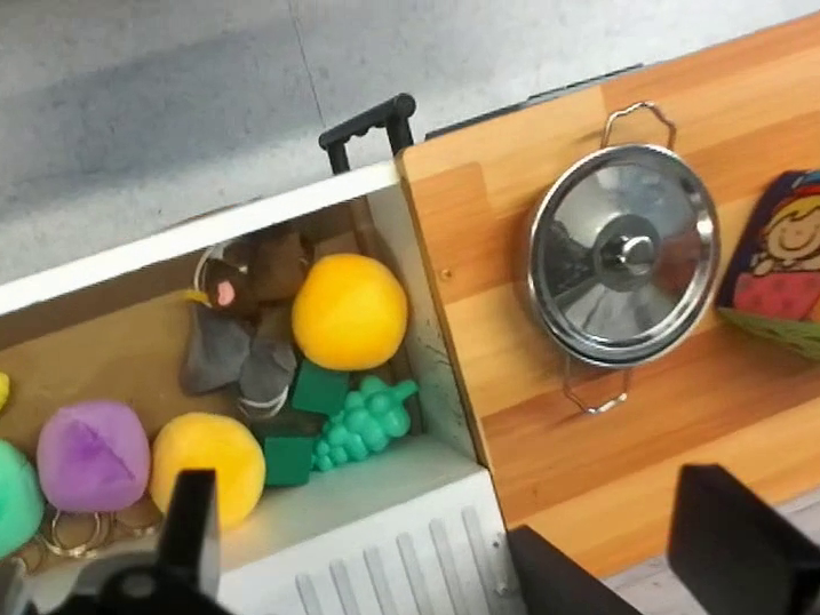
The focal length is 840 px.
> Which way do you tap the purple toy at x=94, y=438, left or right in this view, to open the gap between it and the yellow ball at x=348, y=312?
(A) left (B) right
(A)
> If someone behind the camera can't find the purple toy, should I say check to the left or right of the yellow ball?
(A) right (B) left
(B)
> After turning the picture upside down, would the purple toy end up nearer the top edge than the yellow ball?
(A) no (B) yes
(B)
